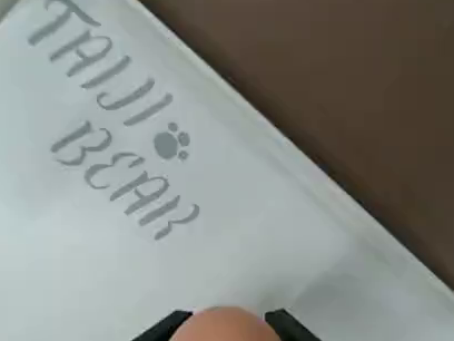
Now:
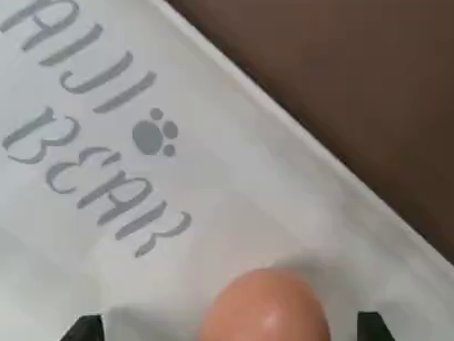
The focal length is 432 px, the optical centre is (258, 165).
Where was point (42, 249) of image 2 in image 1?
[81, 232]
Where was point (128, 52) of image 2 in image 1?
[150, 78]
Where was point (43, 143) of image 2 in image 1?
[83, 149]
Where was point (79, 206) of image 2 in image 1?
[111, 199]
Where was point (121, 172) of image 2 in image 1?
[144, 172]
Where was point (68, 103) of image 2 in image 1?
[102, 117]
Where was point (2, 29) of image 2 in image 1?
[51, 59]
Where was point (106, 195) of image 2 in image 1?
[132, 190]
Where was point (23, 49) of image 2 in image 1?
[68, 75]
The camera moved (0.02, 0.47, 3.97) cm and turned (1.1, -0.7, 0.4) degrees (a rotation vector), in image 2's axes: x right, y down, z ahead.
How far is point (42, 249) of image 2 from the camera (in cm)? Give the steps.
In image 1: (81, 232)
Lens distortion: small
Without the rotation = (81, 232) rotated by (-1.1, 0.7, -0.4) degrees = (87, 241)
Parallax in x = 87 - 42 = 45 px
Pixels from centre = 87 - 258 = -171 px
Depth = (focal length × move right - pixels from centre × move ahead) / parallax = (432 × 0.02 - (-171) × 3.97) / 45 = (8.64 - (-678.87)) / 45 = 687.51 / 45 = 15.3 cm
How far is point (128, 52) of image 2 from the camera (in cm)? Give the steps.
In image 1: (150, 78)
Lens distortion: small
Without the rotation = (150, 78) rotated by (-1.1, 0.7, -0.4) degrees = (155, 88)
Parallax in y = 88 - 52 = 36 px
Pixels from centre = 88 - 165 = -77 px
Depth = (focal length × move down - pixels from centre × move ahead) / parallax = (432 × 0.47 - (-77) × 3.97) / 36 = (203.04 - (-305.69)) / 36 = 508.73 / 36 = 14.1 cm
